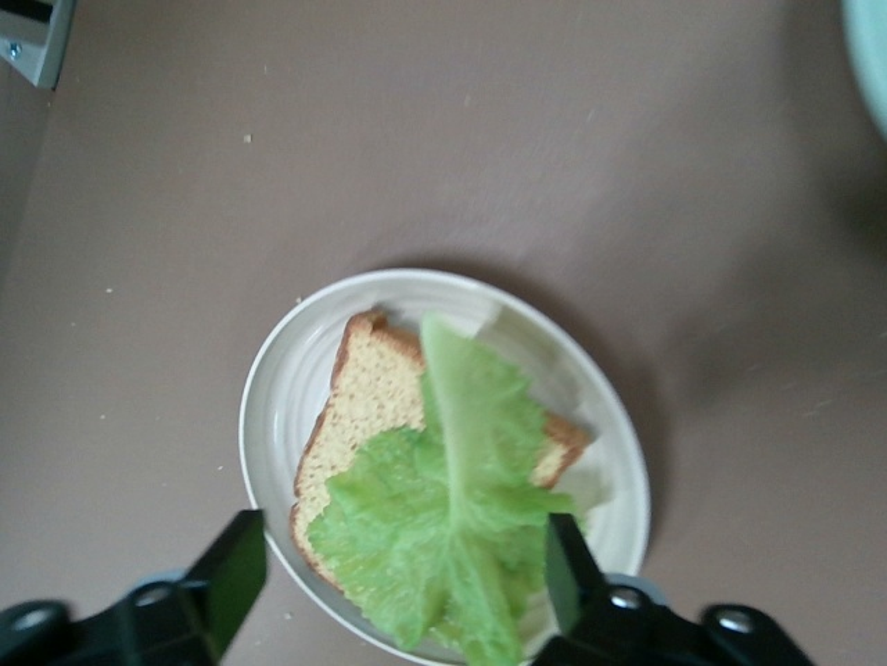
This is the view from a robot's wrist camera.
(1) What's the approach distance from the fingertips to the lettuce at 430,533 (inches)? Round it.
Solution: Around 2 in to go.
